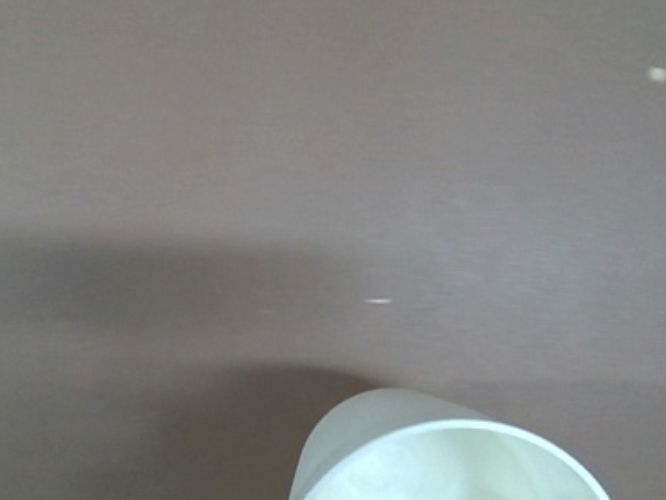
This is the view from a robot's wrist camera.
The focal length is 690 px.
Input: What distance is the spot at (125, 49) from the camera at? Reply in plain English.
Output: In camera coordinates, the spot at (125, 49) has a depth of 25 centimeters.
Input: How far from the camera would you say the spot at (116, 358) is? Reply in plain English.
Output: The distance from the camera to the spot at (116, 358) is 24 centimeters.
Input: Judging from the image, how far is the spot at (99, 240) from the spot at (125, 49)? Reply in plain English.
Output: The spot at (99, 240) and the spot at (125, 49) are 7 centimeters apart.
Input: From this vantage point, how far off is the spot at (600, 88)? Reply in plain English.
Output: From where the picture was taken, the spot at (600, 88) is about 25 centimeters away.
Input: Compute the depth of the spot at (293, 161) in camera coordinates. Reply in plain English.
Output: The spot at (293, 161) lies at roughly 25 centimeters from the camera.
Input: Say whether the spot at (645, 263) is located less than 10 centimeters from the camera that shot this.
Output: no
